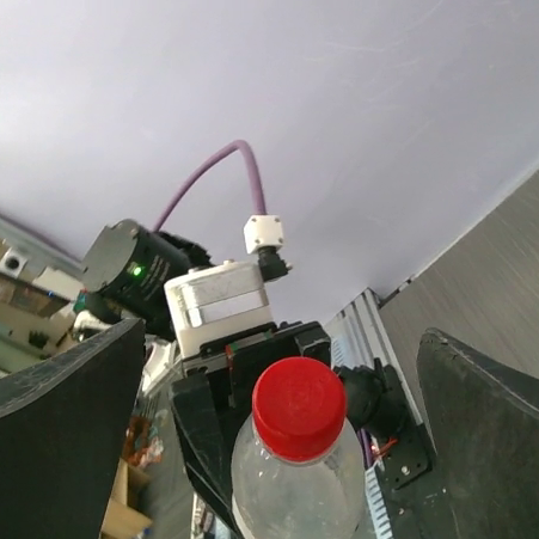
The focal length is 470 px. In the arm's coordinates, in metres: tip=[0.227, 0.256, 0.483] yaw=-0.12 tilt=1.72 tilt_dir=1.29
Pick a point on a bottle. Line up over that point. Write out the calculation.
Bottle: at (298, 454)
Where the gripper would land: (323, 362)
Gap right in the image ≈ -0.019 m
Gap up in the image ≈ -0.023 m
Image right, in the arm's axes = (cos(yaw), sin(yaw)) = (cos(-0.12), sin(-0.12)) = (0.993, -0.120)
Image up, in the arm's axes = (-sin(yaw), cos(yaw)) = (0.120, 0.993)
Move = gap right · image right + gap up · image up = -0.019 · (0.993, -0.120) + (-0.023) · (0.120, 0.993) = (-0.022, -0.021) m
Goal = tip + move = (0.227, 0.256) + (-0.022, -0.021) = (0.205, 0.235) m
Distance to move = √((-0.022)² + (-0.021)²) = 0.030 m
Lined up already (within 0.02 m)? 0.030 ≥ 0.02, so no
